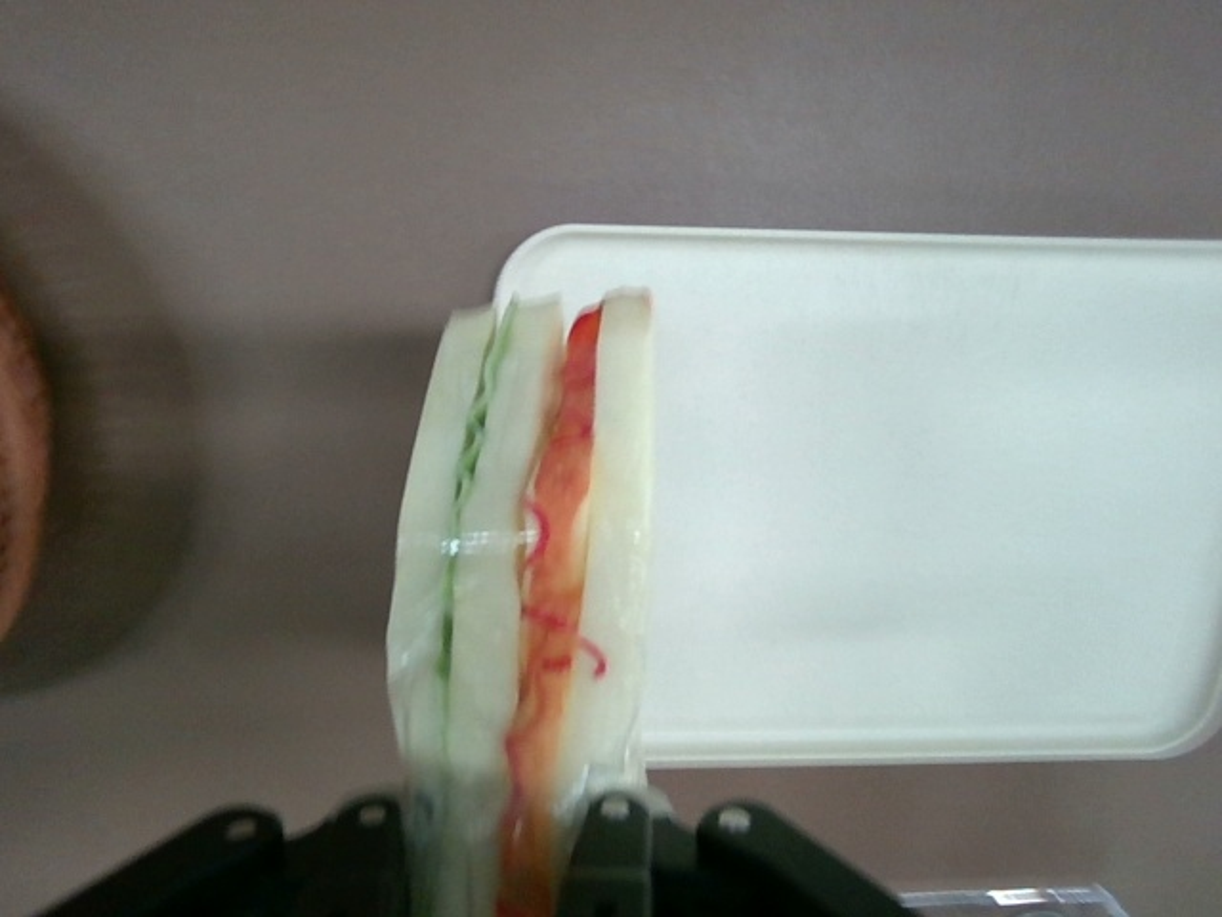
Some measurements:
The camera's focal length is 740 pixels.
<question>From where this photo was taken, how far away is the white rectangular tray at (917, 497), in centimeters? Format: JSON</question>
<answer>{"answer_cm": 35.9}</answer>
